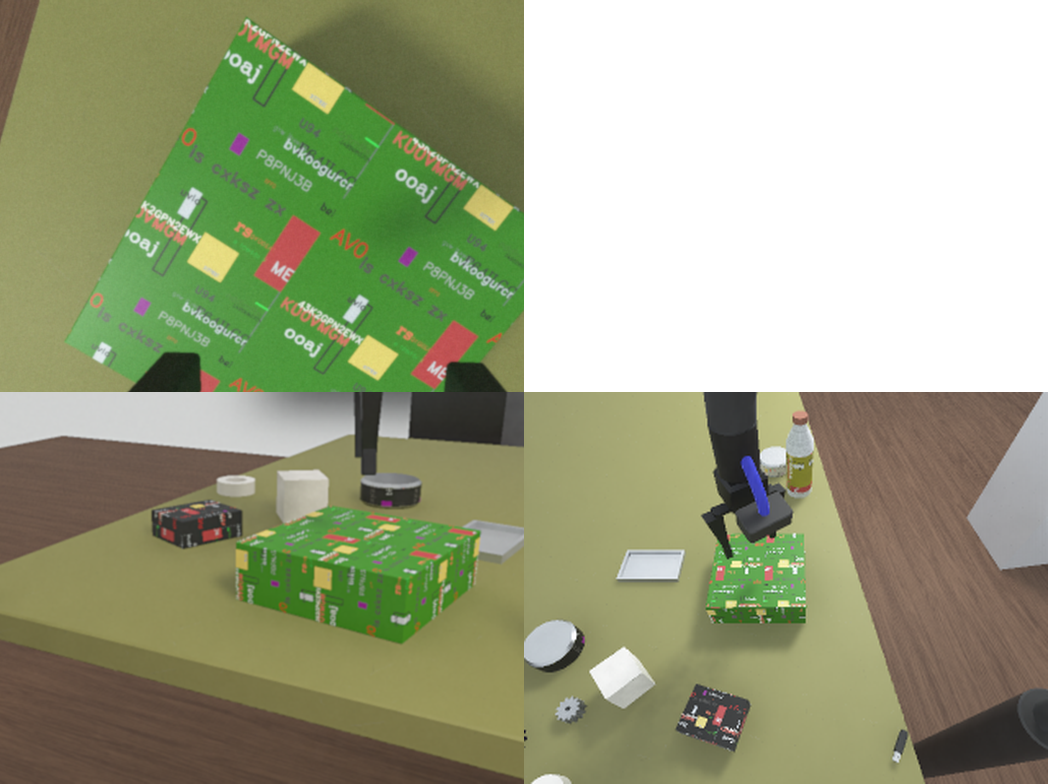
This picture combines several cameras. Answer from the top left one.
### How far past the fingertips, in the pointing direction, is the box at (312, 269)? Write numbers in words.
sixty-four millimetres

### If I want the jaws centered on the box at (312, 269) vertically in the wrist view, how far up or down do I go? Write numbers in words.
up: fifteen millimetres

### What's the left-right separation from the fingertips to the box at (312, 269)? Write numbers in words.
left: five millimetres

